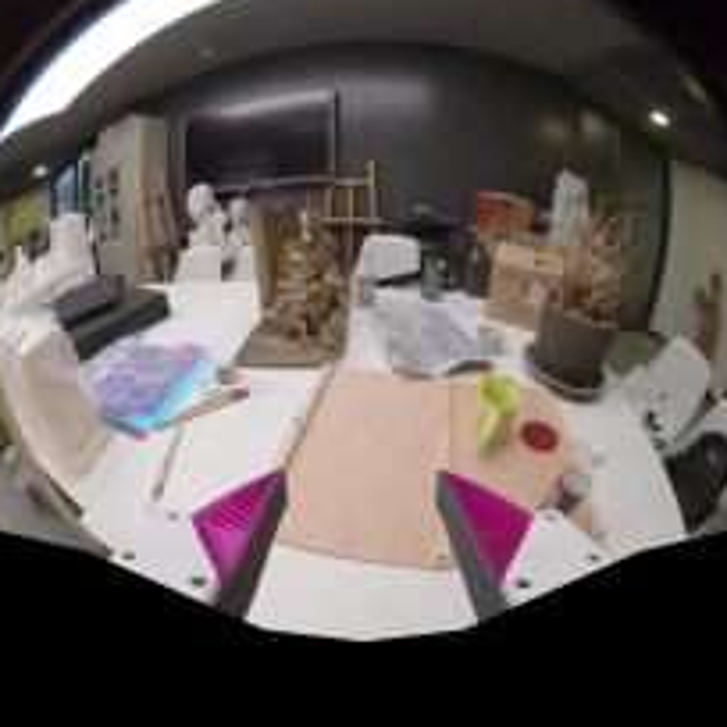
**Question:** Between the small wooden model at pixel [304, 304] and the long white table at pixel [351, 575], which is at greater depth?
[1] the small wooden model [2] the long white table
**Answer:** 1

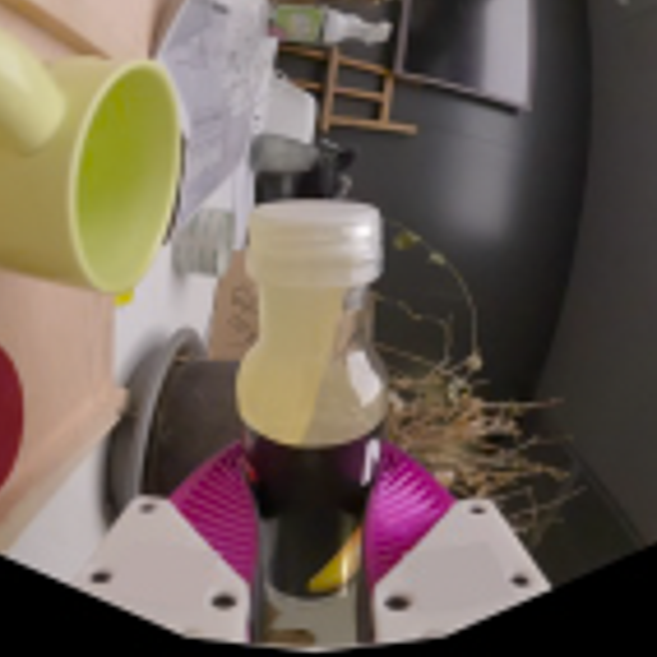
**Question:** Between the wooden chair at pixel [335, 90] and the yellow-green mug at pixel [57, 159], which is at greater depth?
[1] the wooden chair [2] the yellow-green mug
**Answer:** 1

